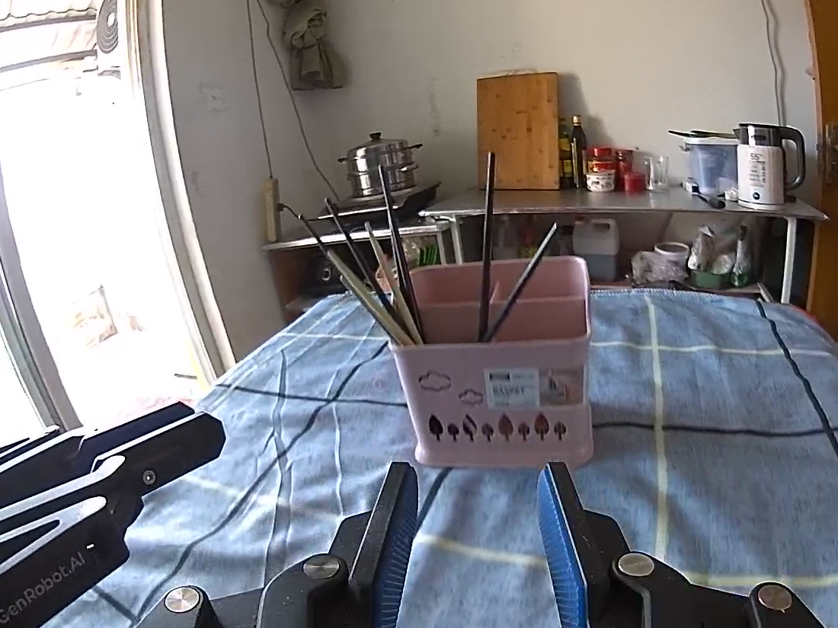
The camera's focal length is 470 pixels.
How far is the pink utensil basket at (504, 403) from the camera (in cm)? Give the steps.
True size ≈ 13.9 cm
Opposite edges: (396, 366), (588, 361)
Size in pixels = √((588 − 396)² + (366 − 361)²) = 192 px
Depth = focal length × true size / size in pixels = 470 × 13.9 / 192 = 34.0 cm
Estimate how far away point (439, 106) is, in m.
1.63
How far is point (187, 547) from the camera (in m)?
0.30
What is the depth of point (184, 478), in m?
0.39
